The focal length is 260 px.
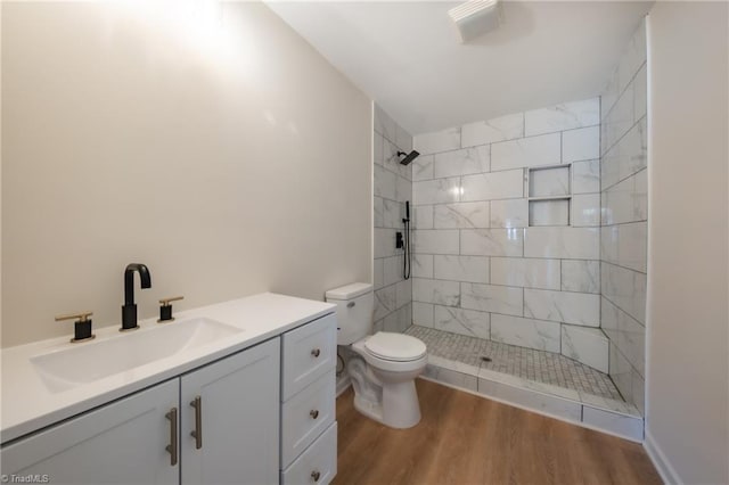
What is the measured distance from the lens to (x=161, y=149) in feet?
3.40

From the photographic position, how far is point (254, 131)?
4.52 ft

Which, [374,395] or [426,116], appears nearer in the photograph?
[374,395]

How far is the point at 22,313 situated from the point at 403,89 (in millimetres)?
2443

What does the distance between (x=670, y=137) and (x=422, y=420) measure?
2.04 m

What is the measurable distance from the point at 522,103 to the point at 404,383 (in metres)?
2.59

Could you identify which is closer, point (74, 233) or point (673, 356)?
point (74, 233)

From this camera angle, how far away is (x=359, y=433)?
1614mm

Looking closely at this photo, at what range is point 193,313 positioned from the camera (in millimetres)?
1075

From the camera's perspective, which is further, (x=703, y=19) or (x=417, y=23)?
(x=417, y=23)

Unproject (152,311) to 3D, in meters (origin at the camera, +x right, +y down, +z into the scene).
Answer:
(-0.83, 0.27, 1.02)

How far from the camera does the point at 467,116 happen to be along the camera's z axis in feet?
8.73

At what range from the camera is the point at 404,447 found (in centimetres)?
149

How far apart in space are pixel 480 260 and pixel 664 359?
1557mm

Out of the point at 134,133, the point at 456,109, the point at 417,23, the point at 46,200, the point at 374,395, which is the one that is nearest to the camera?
the point at 46,200

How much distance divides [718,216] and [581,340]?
1.73 metres

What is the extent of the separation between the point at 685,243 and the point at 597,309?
147 cm

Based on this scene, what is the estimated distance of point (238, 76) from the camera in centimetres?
131

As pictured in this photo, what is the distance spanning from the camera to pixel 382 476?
132 centimetres

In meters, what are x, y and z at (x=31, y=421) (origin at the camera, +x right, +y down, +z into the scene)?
(-0.58, 0.31, 0.45)

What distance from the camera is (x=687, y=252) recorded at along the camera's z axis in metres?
1.11

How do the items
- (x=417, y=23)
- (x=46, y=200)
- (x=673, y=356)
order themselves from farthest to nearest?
(x=417, y=23)
(x=673, y=356)
(x=46, y=200)

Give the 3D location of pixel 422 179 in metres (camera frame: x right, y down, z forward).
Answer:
(0.68, -0.75, 3.08)
